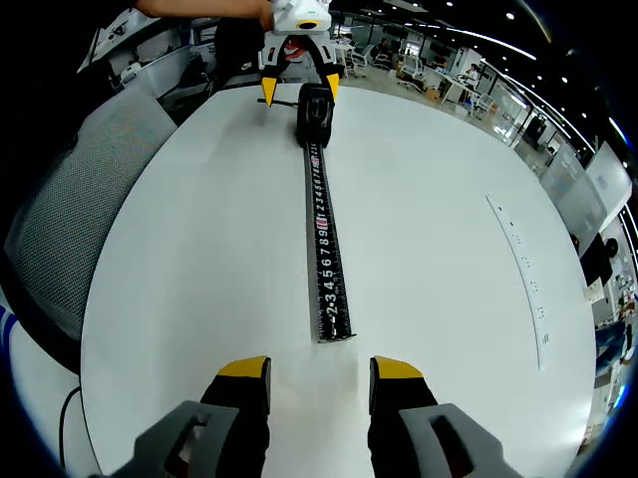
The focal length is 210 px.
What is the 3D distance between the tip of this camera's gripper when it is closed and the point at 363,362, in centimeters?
3.9

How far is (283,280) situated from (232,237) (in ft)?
0.211

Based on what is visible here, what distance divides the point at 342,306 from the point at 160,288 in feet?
0.530

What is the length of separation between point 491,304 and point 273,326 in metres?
0.229

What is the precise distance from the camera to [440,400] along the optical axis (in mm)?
128

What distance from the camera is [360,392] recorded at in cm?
13.2

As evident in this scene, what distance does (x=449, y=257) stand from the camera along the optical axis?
0.197 m

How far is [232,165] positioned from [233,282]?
155mm

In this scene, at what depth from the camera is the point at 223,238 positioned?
0.595 feet

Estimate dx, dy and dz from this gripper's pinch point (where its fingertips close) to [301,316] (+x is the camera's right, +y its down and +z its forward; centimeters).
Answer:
(-1.9, -1.4, 3.1)

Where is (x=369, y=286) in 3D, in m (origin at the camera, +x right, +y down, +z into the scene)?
(0.041, 0.027, 0.174)

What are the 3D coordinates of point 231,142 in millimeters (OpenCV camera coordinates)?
(-130, -163, 257)

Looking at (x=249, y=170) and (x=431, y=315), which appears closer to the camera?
(x=431, y=315)

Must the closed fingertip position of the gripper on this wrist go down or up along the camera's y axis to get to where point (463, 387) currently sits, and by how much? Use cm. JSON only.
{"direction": "down", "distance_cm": 6.2}

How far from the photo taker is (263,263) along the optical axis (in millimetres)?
174

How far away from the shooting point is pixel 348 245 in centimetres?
19.0

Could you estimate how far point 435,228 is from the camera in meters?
0.214

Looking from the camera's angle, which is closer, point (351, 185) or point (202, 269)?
point (202, 269)

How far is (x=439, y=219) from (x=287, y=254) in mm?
180

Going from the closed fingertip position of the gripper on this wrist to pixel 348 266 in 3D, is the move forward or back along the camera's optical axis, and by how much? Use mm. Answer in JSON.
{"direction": "forward", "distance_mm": 55}

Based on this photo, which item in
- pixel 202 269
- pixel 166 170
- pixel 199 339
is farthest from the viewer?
pixel 166 170

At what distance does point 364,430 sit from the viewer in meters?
0.116

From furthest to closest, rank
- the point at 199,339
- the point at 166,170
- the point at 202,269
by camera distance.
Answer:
the point at 166,170, the point at 202,269, the point at 199,339

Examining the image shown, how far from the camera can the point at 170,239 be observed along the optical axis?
17.4cm

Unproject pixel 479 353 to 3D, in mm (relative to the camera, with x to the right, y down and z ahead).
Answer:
(158, 98, 149)

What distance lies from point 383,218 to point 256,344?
168 mm

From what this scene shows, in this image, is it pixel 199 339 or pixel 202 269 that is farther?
pixel 202 269
